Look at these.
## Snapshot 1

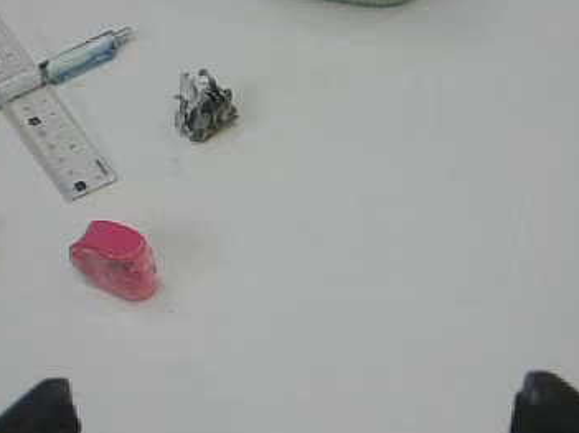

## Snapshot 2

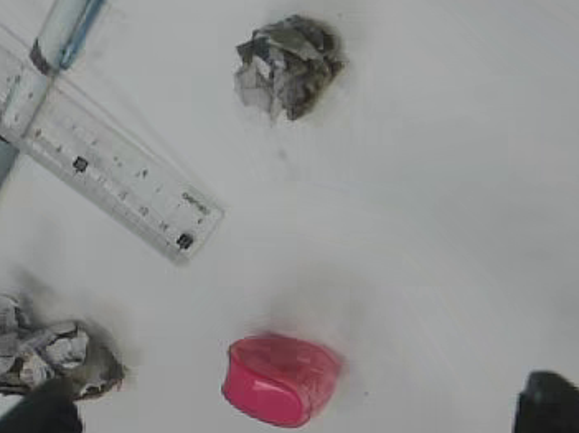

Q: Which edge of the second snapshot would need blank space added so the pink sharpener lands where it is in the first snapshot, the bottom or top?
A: bottom
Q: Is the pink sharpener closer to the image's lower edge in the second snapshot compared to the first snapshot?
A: yes
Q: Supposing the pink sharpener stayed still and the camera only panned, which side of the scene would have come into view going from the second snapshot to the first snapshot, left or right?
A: right
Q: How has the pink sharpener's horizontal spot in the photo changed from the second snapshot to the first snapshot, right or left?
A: left
